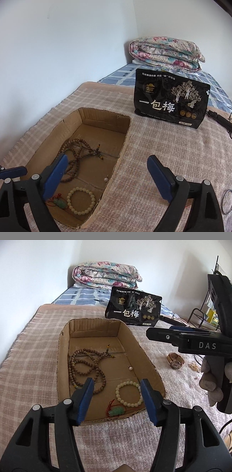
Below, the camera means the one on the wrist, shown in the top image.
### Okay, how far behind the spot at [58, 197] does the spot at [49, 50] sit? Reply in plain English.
Close to 7.3 inches.

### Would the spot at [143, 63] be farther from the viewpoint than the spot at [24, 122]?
Yes

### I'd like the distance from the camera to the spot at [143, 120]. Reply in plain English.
That's 13.4 inches.

